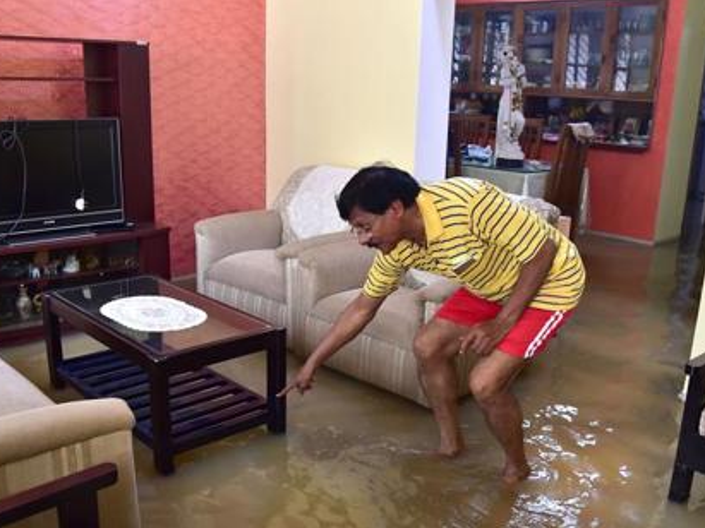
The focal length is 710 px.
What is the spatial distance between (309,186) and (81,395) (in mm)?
1737

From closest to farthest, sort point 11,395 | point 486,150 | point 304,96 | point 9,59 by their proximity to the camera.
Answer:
point 11,395, point 9,59, point 304,96, point 486,150

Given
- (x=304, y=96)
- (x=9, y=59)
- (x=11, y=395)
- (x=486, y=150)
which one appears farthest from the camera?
(x=486, y=150)

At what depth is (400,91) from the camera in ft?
12.7

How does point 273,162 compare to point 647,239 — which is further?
point 647,239

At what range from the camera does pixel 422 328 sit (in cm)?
255

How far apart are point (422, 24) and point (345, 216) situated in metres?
2.06

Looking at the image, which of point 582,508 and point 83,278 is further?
point 83,278

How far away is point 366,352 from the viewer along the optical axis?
3.02m

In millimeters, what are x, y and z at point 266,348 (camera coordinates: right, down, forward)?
(-315, 312, 2613)

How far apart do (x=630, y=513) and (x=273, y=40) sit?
3.51 metres

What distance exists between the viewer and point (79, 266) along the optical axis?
12.5 feet

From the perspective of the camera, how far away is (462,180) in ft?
7.23

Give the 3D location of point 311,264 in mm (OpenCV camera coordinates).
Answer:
(-182, 4, 3144)

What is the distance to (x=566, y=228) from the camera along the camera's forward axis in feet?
13.1

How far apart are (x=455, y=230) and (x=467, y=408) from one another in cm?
117

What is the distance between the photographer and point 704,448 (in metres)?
2.25

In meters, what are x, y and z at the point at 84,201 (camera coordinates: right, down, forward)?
(-1.41, -0.33, 3.73)

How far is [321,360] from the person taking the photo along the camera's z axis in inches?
87.7

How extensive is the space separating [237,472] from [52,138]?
6.79 ft

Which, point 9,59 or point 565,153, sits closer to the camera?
point 9,59

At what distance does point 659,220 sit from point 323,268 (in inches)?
152

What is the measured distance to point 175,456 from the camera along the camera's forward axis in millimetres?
2542
